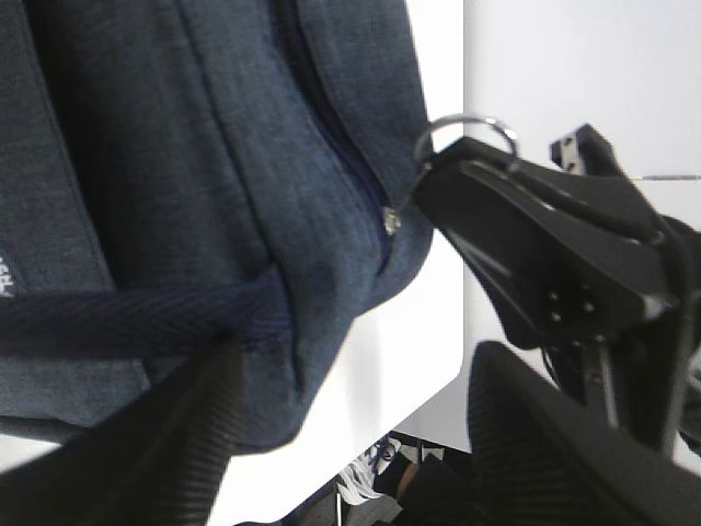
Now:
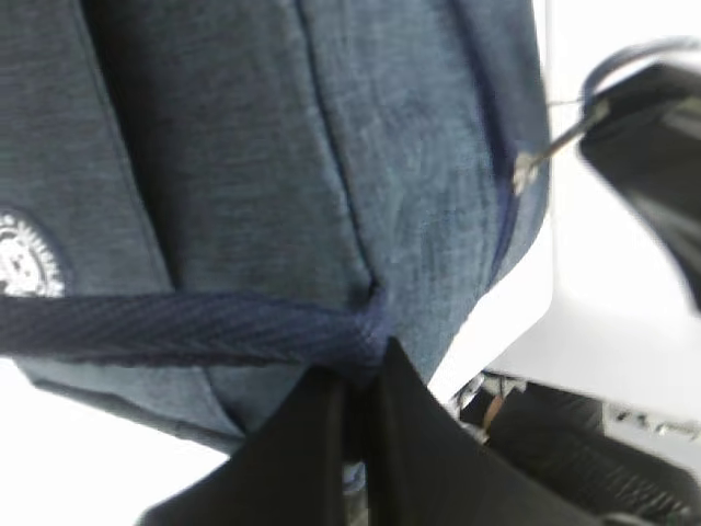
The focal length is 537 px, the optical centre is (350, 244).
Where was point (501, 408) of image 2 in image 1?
[414, 477]
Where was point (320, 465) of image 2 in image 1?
on the gripper
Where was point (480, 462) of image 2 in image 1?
on the gripper
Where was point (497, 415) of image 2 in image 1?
[410, 485]
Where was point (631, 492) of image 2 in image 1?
out of view
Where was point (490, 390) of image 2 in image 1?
[406, 457]
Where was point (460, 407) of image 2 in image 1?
[375, 474]
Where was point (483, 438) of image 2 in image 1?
[396, 511]
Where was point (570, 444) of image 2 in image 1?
[481, 512]
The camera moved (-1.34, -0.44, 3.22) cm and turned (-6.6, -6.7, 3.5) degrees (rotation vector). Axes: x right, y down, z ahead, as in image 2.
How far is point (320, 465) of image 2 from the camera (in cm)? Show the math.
In image 1: it moves with the camera, so can't triangulate
Estimated depth: about 6.9 cm
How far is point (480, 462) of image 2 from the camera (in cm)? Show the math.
In image 1: it moves with the camera, so can't triangulate
Estimated depth: about 7.1 cm
